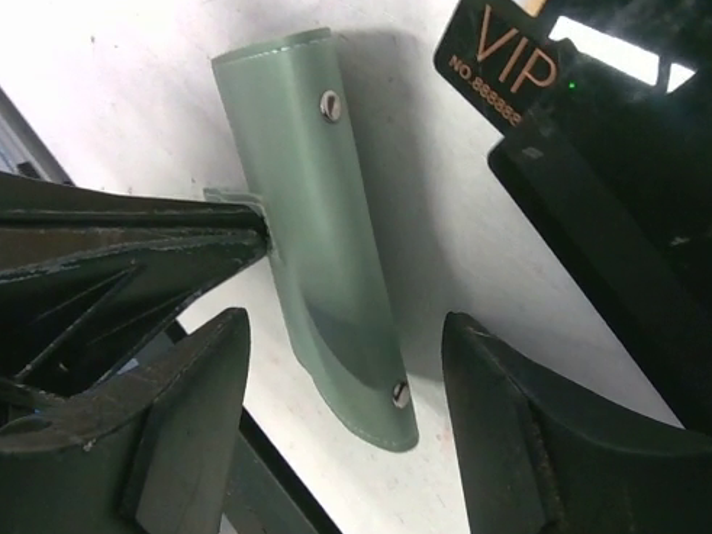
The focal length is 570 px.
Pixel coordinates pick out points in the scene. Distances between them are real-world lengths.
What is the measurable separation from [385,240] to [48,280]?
9.2cm

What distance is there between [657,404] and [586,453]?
0.064m

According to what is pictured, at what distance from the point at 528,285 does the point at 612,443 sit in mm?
66

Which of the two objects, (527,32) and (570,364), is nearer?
(527,32)

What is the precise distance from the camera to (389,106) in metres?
0.138

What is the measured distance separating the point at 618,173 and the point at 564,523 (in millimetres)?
62

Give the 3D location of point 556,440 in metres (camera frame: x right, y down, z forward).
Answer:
(0.025, 0.022, 0.072)

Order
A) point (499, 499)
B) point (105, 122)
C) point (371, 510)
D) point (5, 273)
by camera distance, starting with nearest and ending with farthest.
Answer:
point (499, 499) → point (5, 273) → point (371, 510) → point (105, 122)

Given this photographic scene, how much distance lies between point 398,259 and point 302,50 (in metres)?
0.066

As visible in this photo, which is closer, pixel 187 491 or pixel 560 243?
pixel 187 491

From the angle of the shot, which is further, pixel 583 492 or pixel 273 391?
pixel 273 391

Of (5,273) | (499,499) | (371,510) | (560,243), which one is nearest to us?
(499,499)

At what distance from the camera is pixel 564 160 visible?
0.353 ft

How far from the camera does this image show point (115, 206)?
15.9cm

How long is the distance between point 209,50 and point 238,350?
112 mm

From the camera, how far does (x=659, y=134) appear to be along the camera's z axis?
0.093m

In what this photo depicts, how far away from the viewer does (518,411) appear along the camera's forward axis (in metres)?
0.084

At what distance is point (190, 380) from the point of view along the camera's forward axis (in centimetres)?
9.6

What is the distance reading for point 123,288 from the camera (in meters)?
0.165

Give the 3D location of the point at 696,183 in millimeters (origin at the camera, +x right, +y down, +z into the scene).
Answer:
(55, -14, 91)

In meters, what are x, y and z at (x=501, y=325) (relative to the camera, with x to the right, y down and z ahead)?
(0.035, 0.014, 0.139)

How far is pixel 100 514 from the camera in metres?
0.062

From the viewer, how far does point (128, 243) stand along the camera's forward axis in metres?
0.153
